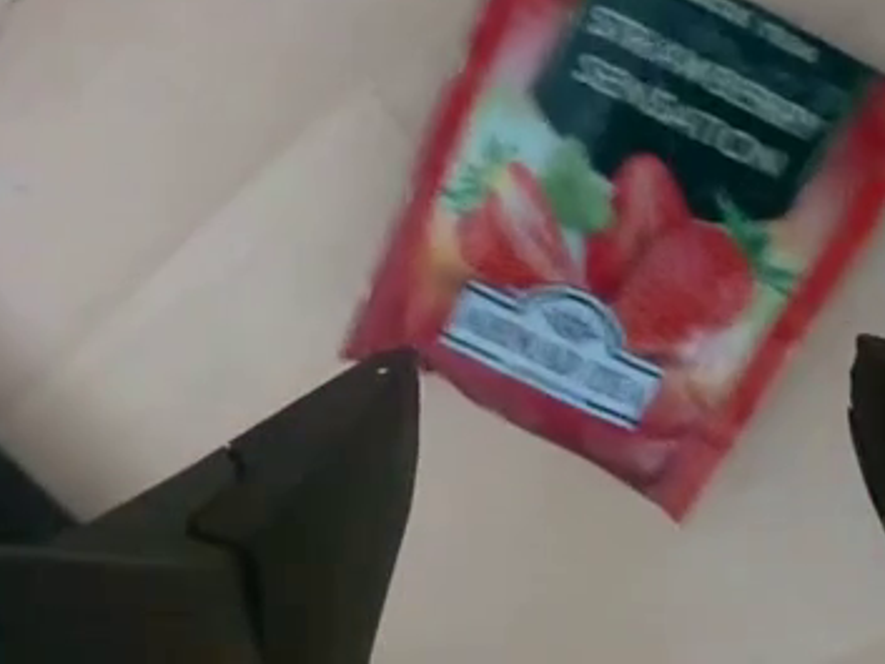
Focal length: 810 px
<question>Operator here: in the gripper camera, should I jog up or down to aim at the red strawberry sachet located at (673, 154)? Answer in a sentence.</question>
<answer>In image space, the end effector points at the red strawberry sachet located at (673, 154) after moving up.</answer>
<question>Looking at this photo, what's the depth of the red strawberry sachet located at (673, 154)? Answer in a sentence.</question>
<answer>The red strawberry sachet located at (673, 154) is at a depth of 11 centimeters.</answer>
